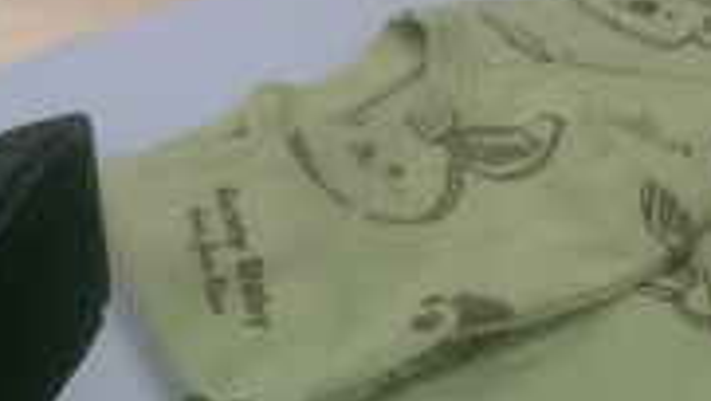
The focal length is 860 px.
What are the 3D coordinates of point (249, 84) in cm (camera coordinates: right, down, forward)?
(-3.9, -4.3, 31.5)

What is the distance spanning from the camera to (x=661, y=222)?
24.8 centimetres

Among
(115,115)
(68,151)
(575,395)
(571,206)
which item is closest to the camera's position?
(68,151)

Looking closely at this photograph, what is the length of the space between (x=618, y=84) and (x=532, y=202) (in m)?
0.076

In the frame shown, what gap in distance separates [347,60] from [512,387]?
156mm

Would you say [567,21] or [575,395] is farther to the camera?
[567,21]

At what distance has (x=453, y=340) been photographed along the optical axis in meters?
0.217

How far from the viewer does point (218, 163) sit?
0.862 feet

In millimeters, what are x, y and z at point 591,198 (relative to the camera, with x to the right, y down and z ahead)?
(73, -1, 262)

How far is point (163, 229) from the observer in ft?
0.790

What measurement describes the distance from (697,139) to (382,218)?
0.117m

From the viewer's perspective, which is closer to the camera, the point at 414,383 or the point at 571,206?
the point at 414,383

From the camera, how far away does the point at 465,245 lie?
0.252 meters

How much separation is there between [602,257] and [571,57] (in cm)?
10.6

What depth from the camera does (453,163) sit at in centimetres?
27.7

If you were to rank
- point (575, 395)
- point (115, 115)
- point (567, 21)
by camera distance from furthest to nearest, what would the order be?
1. point (567, 21)
2. point (115, 115)
3. point (575, 395)

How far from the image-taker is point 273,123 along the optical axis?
0.286 metres

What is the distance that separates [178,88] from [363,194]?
9.2cm

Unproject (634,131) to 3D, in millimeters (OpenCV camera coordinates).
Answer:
(98, -24, 292)

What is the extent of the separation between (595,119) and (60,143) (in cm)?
23.8

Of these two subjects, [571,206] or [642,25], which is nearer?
[571,206]

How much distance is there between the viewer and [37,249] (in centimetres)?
8.2

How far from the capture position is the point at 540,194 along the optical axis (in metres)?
0.268
